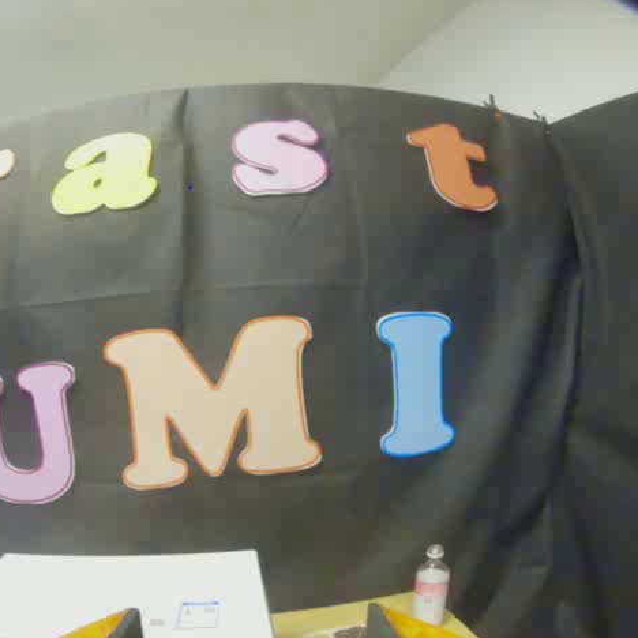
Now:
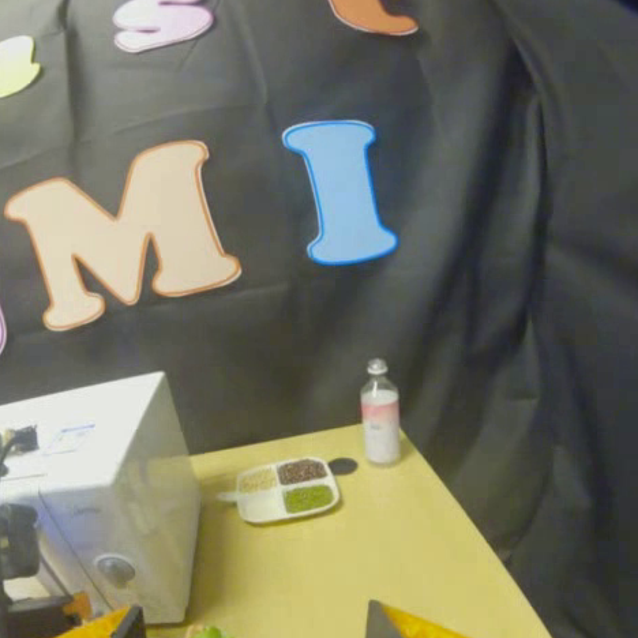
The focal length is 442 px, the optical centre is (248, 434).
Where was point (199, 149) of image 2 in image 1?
[303, 328]
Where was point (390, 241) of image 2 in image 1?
[449, 435]
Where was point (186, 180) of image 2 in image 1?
[287, 360]
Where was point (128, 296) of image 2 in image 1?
[213, 468]
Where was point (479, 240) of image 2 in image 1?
[518, 430]
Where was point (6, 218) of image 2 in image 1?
[102, 359]
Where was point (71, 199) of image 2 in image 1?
[175, 357]
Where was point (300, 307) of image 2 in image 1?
[365, 490]
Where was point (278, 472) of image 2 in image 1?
[335, 636]
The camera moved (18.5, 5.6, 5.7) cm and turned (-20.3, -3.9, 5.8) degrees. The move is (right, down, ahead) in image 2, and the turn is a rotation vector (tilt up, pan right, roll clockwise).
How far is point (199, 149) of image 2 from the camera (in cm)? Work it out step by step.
Match in image 1: (303, 328)
Lens distortion: too large to triangulate
Depth by eye: about 55.4 cm
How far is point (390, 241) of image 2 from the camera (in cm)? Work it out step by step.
Match in image 1: (449, 435)
Lens distortion: too large to triangulate
Depth by eye: about 64.9 cm
